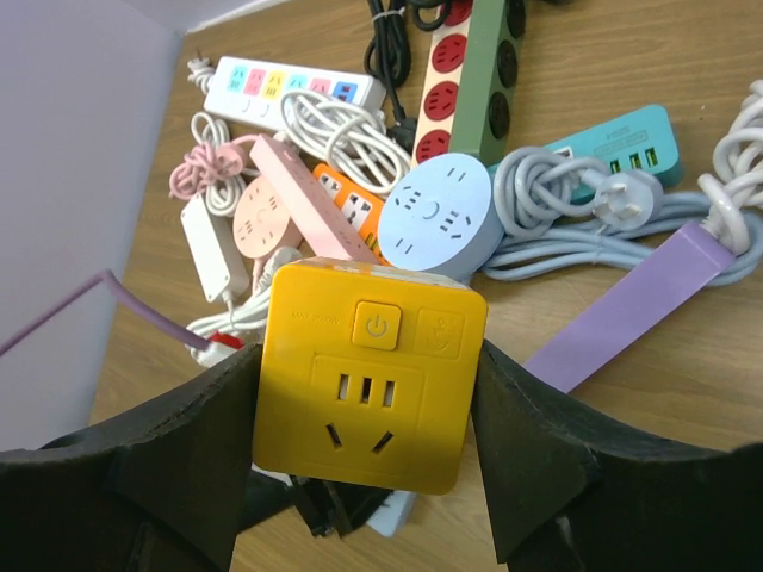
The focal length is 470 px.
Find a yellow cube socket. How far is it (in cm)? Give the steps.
Position in the image: (372, 350)
Endpoints: (263, 359), (473, 390)
Size in the image = √((473 - 263)² + (390 - 359)²) = 212 px
Physical size ≈ 5.7 cm
Distance from the camera = focal length · physical size / size in the image = 470 · 5.7 / 212 = 12.6 cm
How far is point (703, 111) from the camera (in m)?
0.31
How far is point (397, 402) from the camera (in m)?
0.13
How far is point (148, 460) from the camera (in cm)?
7.5
